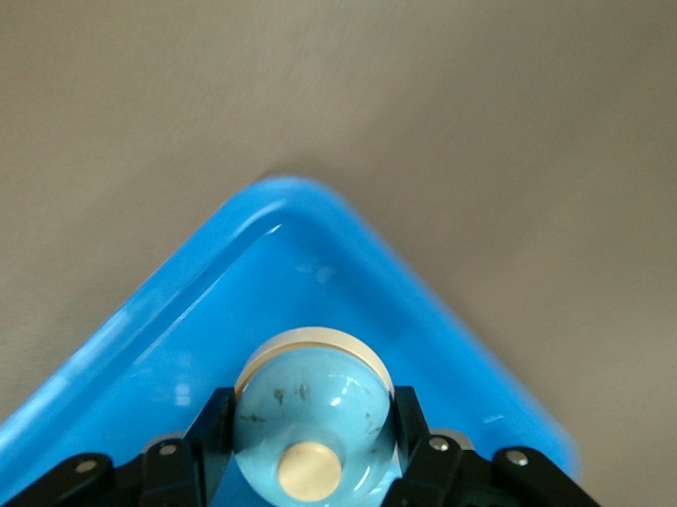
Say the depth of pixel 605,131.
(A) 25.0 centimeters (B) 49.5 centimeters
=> (A)
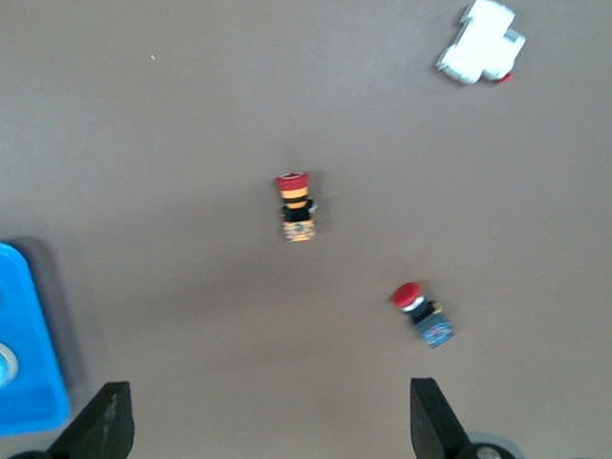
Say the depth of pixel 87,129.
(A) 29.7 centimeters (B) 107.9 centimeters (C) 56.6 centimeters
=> (C)
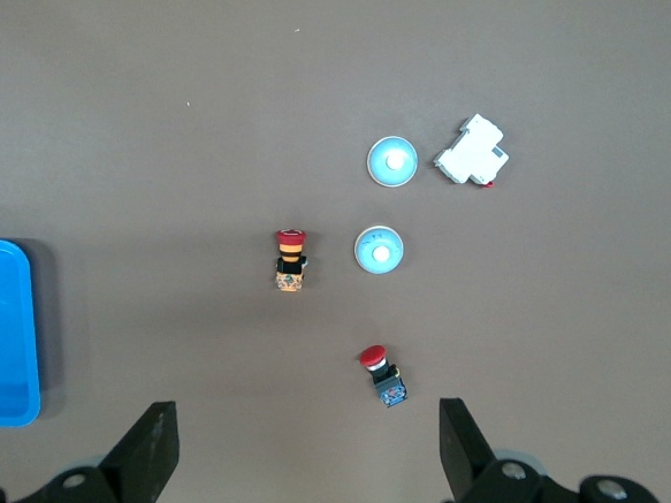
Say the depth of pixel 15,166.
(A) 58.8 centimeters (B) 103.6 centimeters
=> (A)
